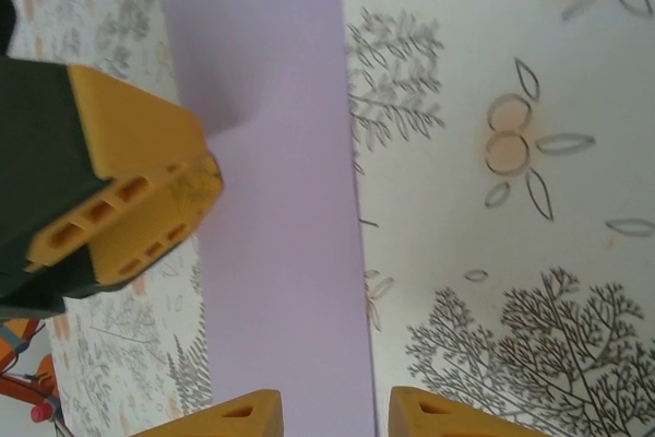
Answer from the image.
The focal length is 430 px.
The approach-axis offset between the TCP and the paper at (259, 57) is 9 cm.
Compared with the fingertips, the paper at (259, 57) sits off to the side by 3 cm to the left.
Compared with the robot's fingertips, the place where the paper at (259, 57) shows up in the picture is higher.
